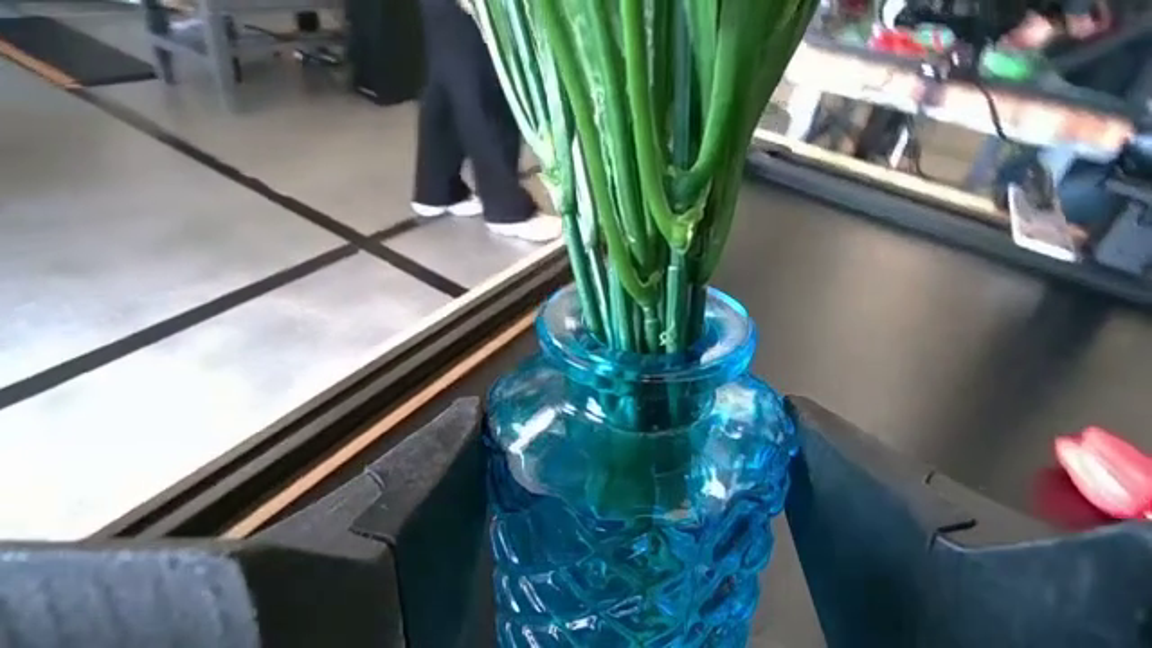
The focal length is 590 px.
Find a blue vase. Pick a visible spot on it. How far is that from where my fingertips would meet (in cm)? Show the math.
Where the fingertips would meet: at (634, 431), depth ≈ 11.0 cm
Blue vase: at (641, 441), depth ≈ 8.8 cm
Forward = object depth - fingertip depth = 8.8 - 11.0 = -2.2 cm
Right of the fingertips ≈ -0.1 cm
Down from the fingertips ≈ -0.2 cm
Total distance = sqrt(forward^2 + right^2 + down^2) = sqrt((-2.2)^2 + (-0.1)^2 + (-0.2)^2) = 2.2 cm
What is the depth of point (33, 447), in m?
1.264
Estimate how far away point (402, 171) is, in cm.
265.1
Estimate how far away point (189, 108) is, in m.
2.905
